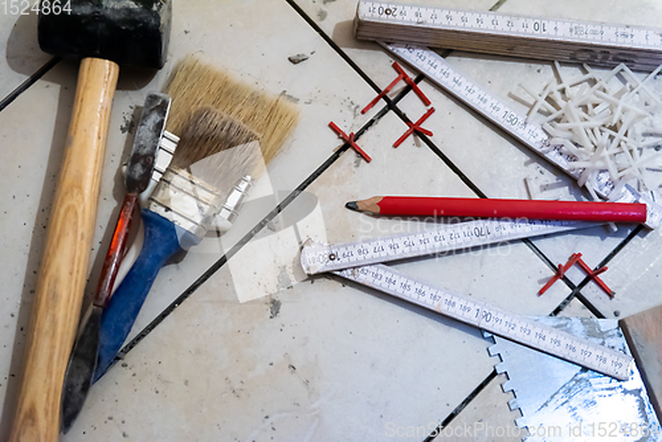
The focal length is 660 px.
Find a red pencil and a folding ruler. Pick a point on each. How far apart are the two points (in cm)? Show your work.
Red pencil: pixel (502, 209), depth ≈ 41.1 cm
Folding ruler: pixel (452, 302), depth ≈ 41.4 cm
Difference in the image plane ≈ 6.6 cm
Depth difference = 41.4 - 41.1 = 0.3 cm
Distance = sqrt(difference in the image plane^2 + depth difference^2) = sqrt(6.6^2 + 0.3^2) = 6.6 cm
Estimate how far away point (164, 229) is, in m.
0.377
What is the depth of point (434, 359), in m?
0.413
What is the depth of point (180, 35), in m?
0.427
